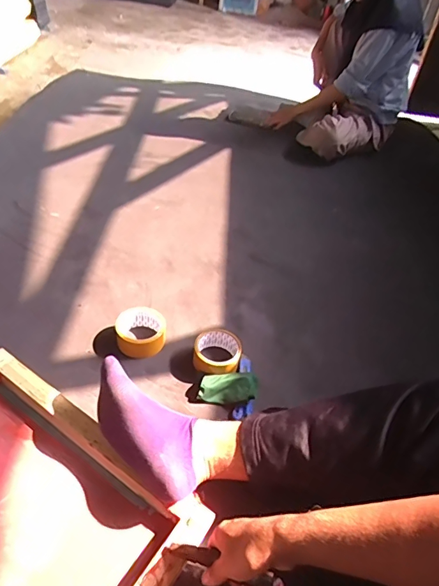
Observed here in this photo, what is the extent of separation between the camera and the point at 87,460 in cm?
67.4

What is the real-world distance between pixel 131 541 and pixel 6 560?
164 millimetres

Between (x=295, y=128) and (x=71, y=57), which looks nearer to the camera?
(x=295, y=128)

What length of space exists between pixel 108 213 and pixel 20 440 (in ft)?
2.08

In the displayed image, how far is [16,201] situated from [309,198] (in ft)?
2.83

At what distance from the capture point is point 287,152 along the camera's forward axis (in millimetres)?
1492

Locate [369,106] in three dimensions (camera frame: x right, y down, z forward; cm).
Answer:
(54.1, -66.9, 154.0)

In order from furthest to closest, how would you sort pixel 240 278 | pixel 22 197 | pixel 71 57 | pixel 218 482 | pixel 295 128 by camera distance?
1. pixel 71 57
2. pixel 295 128
3. pixel 22 197
4. pixel 240 278
5. pixel 218 482

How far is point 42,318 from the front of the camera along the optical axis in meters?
0.88

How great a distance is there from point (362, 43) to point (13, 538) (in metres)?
1.67

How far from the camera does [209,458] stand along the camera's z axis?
2.037ft

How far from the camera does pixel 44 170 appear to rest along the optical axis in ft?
4.04

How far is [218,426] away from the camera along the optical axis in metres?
0.65

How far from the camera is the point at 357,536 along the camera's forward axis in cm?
43.1

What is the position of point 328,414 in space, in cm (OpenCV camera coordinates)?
(15.1, 16.7, 58.9)

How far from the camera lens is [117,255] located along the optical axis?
1.03 m

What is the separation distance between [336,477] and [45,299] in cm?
67.0

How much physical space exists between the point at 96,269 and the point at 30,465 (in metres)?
0.46

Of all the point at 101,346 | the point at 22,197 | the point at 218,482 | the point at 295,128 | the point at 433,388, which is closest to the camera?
the point at 433,388

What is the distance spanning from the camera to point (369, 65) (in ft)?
4.99

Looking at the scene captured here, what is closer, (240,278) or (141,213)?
(240,278)

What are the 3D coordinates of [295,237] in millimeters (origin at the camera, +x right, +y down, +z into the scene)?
(236, -175, 1338)

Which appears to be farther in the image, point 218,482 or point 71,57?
point 71,57
